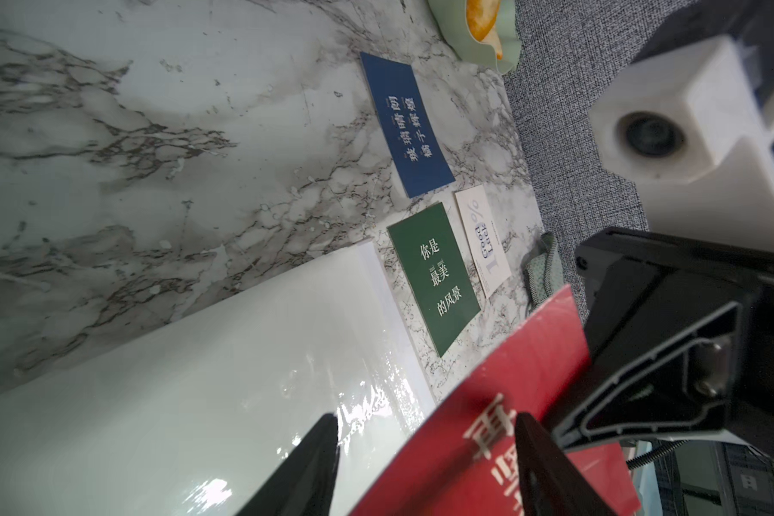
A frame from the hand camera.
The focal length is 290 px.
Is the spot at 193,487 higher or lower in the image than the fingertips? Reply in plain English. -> In the image, the spot at 193,487 appears lower than the fingertips.
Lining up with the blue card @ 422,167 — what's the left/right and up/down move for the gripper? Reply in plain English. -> 0.2 centimetres right and 3.0 centimetres up, then it's aligned.
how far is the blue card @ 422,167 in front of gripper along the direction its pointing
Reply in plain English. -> Looks like 28.2 centimetres.
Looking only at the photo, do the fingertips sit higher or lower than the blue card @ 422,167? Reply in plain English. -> The fingertips are lower in the photo.
